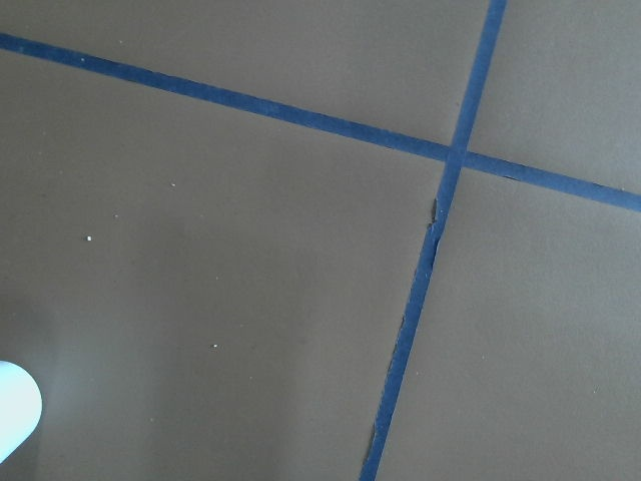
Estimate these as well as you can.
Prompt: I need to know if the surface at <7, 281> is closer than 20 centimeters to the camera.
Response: No

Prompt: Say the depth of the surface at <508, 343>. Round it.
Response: 29 centimeters

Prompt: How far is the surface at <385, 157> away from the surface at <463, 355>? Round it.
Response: 13 centimeters

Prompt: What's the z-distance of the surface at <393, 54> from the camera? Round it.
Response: 29 centimeters

